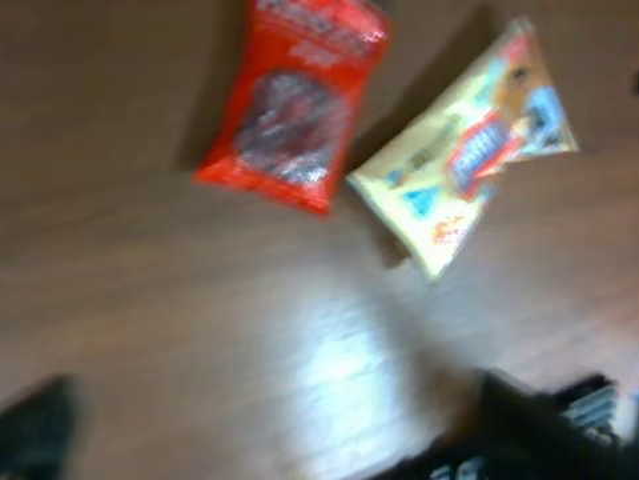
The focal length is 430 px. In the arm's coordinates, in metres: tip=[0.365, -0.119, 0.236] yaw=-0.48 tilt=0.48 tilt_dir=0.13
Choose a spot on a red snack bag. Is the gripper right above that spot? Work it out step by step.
Red snack bag: at (318, 39)
Spot straight below the gripper: (144, 228)
Gap right in the picture ≈ 0.119 m
Gap up in the picture ≈ 0.133 m
Picture right, in the arm's axes = (cos(yaw), sin(yaw)) = (cos(-0.48), sin(-0.48)) = (0.887, -0.462)
Picture up, in the arm's axes = (-sin(yaw), cos(yaw)) = (0.462, 0.887)
Move = gap right × picture right + gap up × picture up = 0.119 × (0.887, -0.462) + 0.133 × (0.462, 0.887) = (0.167, 0.063) m
Target = tip + move = (0.365, -0.119) + (0.167, 0.063) = (0.532, -0.056) m
Distance to move = √(0.167² + 0.063²) = 0.178 m
Lined up (within 0.02 m)? 0.178 ≥ 0.02, so no
